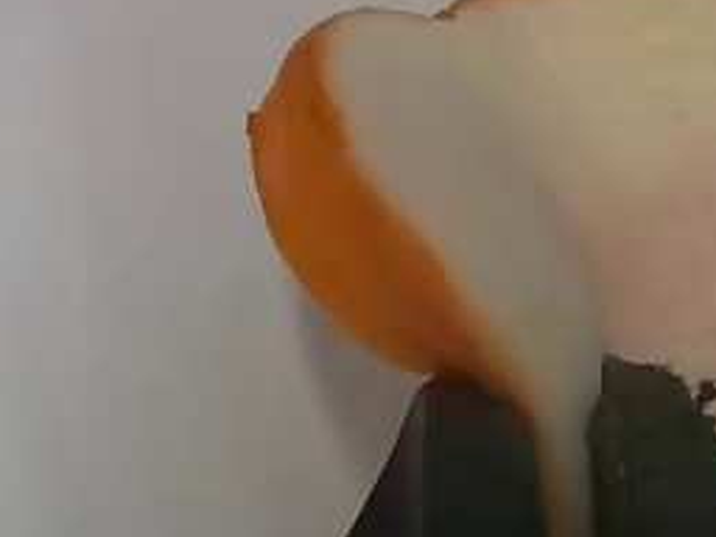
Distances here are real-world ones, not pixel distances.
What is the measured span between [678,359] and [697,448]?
3.2 centimetres

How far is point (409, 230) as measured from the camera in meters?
0.081

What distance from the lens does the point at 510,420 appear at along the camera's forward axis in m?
0.077

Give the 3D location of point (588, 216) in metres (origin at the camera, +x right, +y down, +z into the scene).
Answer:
(0.023, -0.005, 0.110)

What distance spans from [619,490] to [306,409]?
2.31 inches

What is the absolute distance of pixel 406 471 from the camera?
2.96 inches

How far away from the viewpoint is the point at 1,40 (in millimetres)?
163

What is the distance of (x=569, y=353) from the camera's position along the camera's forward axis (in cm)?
8.4

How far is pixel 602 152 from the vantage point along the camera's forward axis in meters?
0.112

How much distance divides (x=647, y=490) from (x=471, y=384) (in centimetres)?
1.7

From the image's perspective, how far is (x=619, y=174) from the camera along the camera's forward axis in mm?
111

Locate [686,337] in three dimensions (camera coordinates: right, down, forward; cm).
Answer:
(3.2, 0.7, 10.4)

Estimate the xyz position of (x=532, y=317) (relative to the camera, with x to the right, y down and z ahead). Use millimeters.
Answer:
(14, 4, 85)

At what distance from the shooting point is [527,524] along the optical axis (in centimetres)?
6.7

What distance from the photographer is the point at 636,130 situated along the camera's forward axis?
113mm
